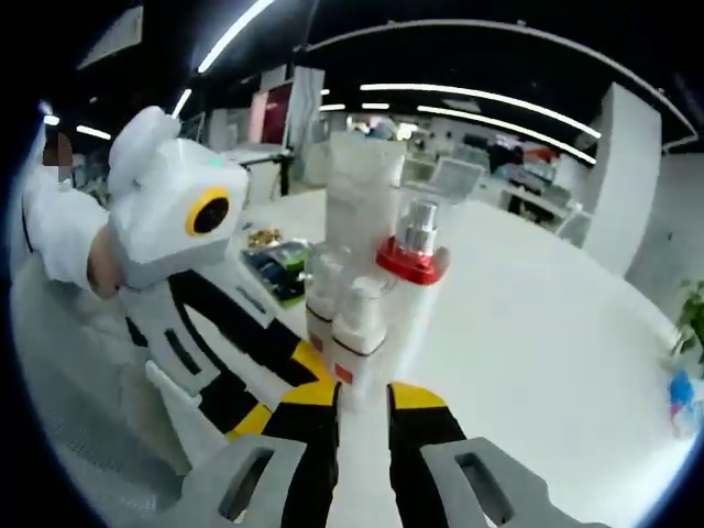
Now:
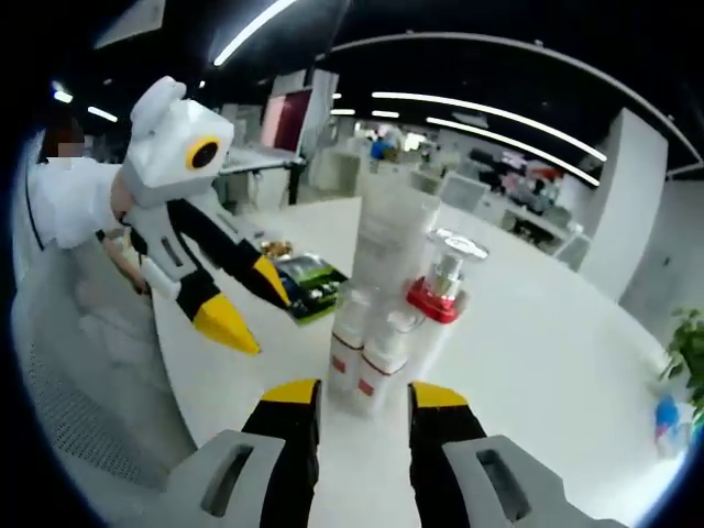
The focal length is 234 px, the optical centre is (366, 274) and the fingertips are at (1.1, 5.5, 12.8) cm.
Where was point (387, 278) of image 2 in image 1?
[357, 239]
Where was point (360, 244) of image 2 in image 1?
[329, 205]
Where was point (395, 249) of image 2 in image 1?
[362, 206]
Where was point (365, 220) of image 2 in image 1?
[332, 180]
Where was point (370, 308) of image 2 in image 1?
[341, 273]
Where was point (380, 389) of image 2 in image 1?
[358, 373]
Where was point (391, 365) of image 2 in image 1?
[366, 344]
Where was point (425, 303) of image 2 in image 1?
[398, 263]
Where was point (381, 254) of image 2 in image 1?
[349, 213]
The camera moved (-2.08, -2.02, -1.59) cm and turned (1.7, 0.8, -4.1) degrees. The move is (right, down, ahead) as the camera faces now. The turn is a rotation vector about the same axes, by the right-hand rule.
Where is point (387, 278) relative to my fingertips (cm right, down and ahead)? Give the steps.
Same point in image 1: (357, 239)
Lens distortion: small
Corrected for the turn = (357, 239) rotated by (-1.7, -0.8, 4.1) degrees = (356, 245)
Shift in y = 245 − 278 = -33 px
Pixels from centre = 245 − 274 = -29 px
Depth = (focal length × move down − pixels from centre × move ahead) ÷ shift = (234 × (-2.02) − (-29) × (-1.59)) ÷ (-33) = (-472.68 − 46.11) ÷ (-33) = -518.79 ÷ (-33) = 15.7 cm
Right of the camera = (x − centre x) × depth ÷ focal length = (387 − 366) × 15.7 ÷ 234 = 1.4 cm
Down from the camera = (y − centre y) × depth ÷ focal length = (278 − 274) × 15.7 ÷ 234 = 0.3 cm
From the fingertips = (right, down, depth) − fingertips = (1.4, 0.3, 15.7) − (1.1, 5.5, 12.8) = (0.3, -5.2, 2.9) cm
Between the fingers? no
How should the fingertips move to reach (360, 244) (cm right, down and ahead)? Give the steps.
Same point in image 1: (329, 205)
Lens distortion: small
Corrected for the turn = (329, 205) rotated by (-1.7, -0.8, 4.1) degrees = (331, 210)
Shift in y = 210 − 244 = -34 px
Pixels from centre = 210 − 274 = -64 px
Depth = (focal length × move down − pixels from centre × move ahead) ÷ shift = (234 × (-2.02) − (-64) × (-1.59)) ÷ (-34) = (-472.68 − 101.76) ÷ (-34) = -574.44 ÷ (-34) = 16.9 cm
Right of the camera = (x − centre x) × depth ÷ focal length = (360 − 366) × 16.9 ÷ 234 = -0.4 cm
Down from the camera = (y − centre y) × depth ÷ focal length = (244 − 274) × 16.9 ÷ 234 = -2.2 cm
From the fingertips = (right, down, depth) − fingertips = (-0.4, -2.2, 16.9) − (1.1, 5.5, 12.8) = (-1.5, -7.7, 4.1) cm
Between the fingers? no
